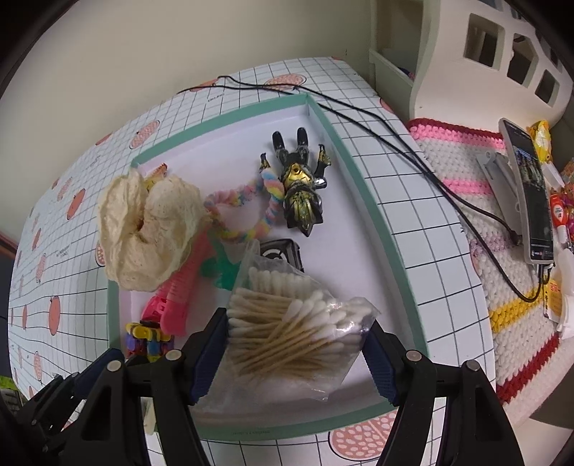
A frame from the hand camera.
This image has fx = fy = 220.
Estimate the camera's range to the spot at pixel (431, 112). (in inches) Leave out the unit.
7.4
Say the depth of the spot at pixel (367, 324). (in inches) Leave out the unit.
3.8
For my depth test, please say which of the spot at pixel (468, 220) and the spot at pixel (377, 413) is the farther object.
spot at pixel (468, 220)
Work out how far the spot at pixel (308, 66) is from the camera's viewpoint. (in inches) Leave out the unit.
11.5
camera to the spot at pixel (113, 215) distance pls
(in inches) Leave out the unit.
4.7
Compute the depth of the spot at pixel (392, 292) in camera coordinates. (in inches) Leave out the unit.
5.5
